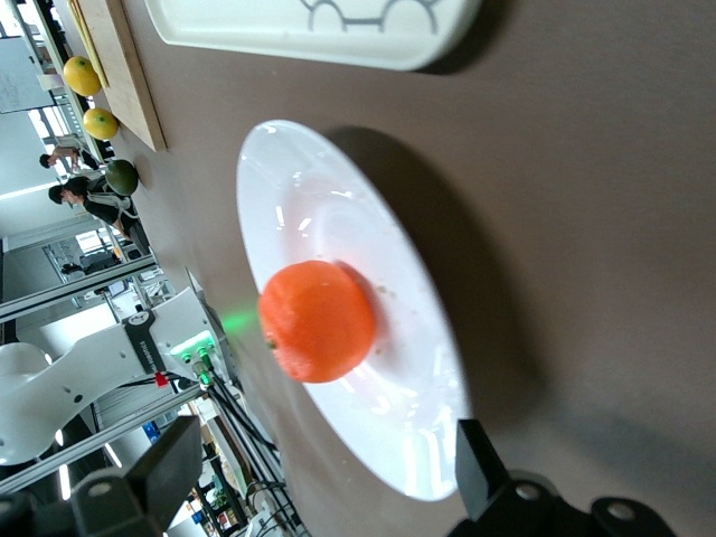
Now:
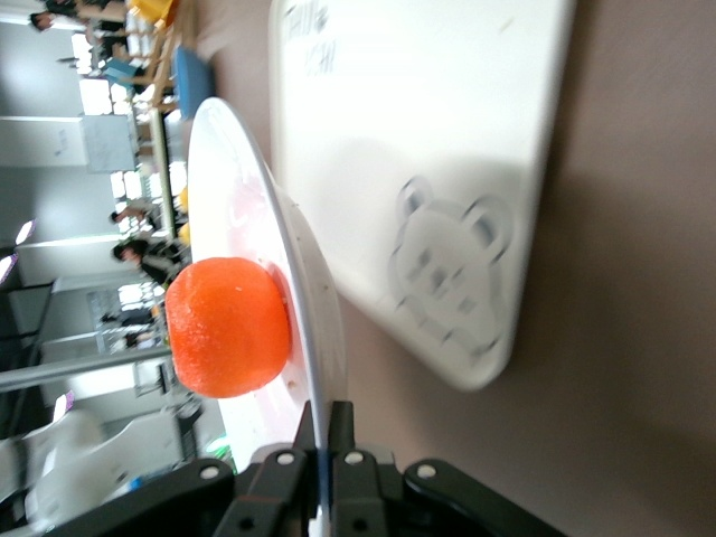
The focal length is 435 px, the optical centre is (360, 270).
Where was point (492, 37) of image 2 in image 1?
out of view
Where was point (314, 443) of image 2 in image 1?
on the gripper
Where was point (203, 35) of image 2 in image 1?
out of view
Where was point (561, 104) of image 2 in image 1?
out of view
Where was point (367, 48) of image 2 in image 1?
out of view
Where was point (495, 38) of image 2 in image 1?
out of view
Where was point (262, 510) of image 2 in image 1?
on the gripper
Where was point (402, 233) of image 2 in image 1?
out of view
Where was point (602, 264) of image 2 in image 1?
out of view
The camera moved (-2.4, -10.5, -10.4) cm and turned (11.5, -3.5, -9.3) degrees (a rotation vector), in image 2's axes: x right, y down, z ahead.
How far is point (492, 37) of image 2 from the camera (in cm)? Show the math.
In image 1: out of view, so can't triangulate
Depth by eye ≈ 21.8 cm
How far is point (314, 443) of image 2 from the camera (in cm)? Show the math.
In image 1: it moves with the camera, so can't triangulate
Depth by eye ≈ 12.9 cm
